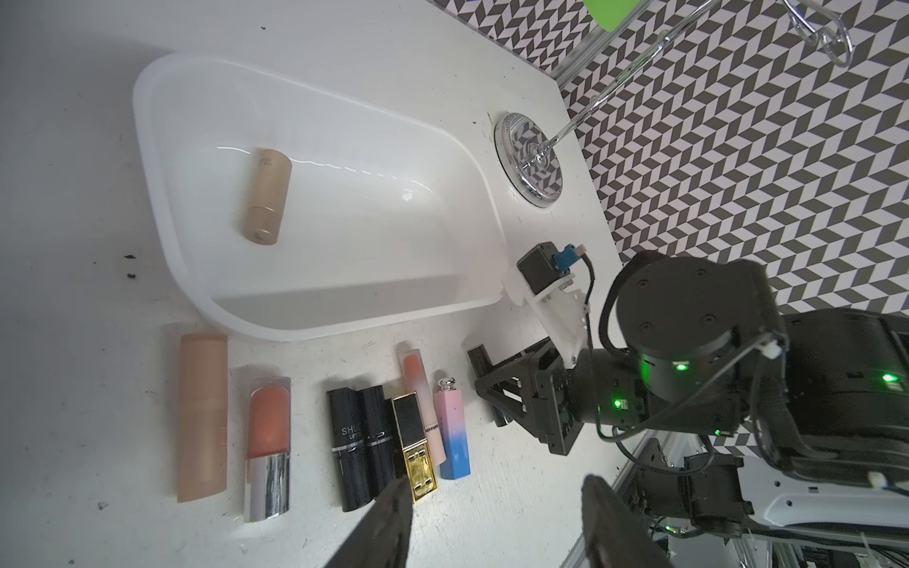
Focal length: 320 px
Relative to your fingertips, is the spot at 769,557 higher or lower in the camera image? Lower
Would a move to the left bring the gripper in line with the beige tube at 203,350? Yep
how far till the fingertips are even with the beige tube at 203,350 0.093 meters
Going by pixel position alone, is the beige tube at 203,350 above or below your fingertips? Above
